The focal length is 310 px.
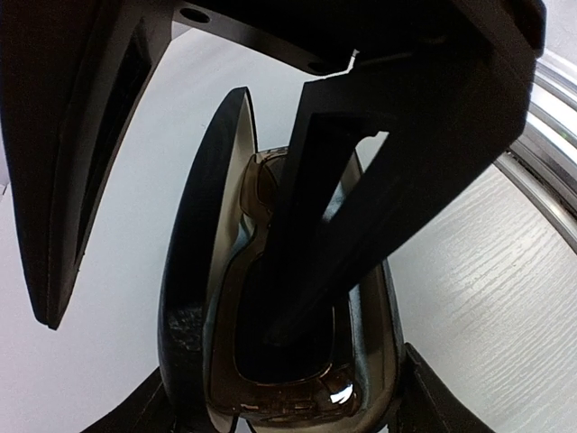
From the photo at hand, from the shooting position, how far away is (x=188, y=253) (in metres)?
0.063

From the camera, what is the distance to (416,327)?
119 millimetres

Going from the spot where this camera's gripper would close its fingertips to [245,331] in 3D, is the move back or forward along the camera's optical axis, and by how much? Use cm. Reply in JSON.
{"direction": "back", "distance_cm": 1.8}

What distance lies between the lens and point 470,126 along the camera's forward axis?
43 mm

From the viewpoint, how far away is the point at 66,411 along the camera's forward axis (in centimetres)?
15.7

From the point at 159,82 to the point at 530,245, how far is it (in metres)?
0.456

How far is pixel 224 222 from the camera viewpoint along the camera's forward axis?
0.071 meters

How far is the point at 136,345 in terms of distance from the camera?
16.9 cm

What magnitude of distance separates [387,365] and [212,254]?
0.053 meters

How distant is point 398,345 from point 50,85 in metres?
0.091

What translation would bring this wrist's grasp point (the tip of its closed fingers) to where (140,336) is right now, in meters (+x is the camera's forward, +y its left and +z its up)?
(0.078, 0.089, -0.027)

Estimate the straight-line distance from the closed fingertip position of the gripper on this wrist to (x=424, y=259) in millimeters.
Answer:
85

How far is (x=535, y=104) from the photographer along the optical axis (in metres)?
0.136

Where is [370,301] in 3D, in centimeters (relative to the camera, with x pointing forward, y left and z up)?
(7.9, -2.5, -2.5)

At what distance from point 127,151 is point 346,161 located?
11.79 inches

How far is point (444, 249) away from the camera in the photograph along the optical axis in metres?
0.132

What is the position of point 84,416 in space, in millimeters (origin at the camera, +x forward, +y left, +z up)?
(151, 136, -143)

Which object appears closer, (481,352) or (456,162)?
(456,162)

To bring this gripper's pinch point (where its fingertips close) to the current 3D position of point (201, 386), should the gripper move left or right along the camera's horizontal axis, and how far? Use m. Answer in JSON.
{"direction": "left", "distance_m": 0.017}

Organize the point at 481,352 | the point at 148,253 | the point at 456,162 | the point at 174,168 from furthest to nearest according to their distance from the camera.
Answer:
the point at 174,168 > the point at 148,253 > the point at 481,352 > the point at 456,162

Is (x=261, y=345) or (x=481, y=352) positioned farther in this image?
(x=481, y=352)

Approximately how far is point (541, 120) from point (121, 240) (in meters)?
0.311

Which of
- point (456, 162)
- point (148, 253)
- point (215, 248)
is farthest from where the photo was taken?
point (148, 253)

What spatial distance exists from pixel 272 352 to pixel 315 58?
7.9cm

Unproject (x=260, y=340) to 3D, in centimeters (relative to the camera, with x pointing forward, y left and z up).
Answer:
(7.3, 0.5, -3.3)

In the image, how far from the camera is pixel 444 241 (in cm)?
13.4
